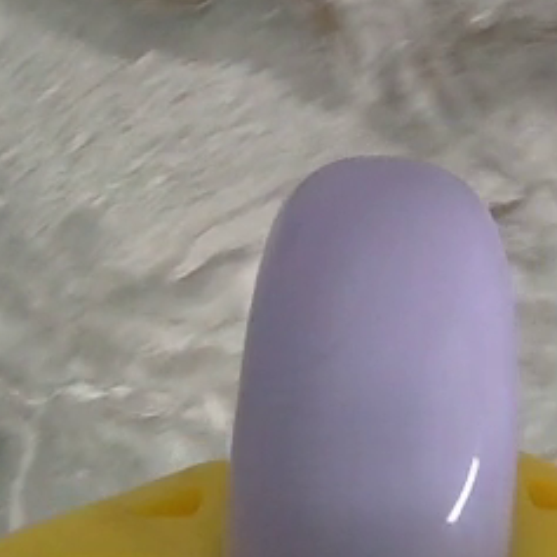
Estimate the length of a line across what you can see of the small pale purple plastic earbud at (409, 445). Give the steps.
Physical size ~ 2.0 cm
Opposite edges: (234, 436), (516, 452)
Apparent size = sqrt((516 - 234)**2 + (452 - 436)**2) = 282 px
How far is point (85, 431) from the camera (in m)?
0.197
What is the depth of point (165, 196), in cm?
22.6
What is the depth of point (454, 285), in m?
0.067
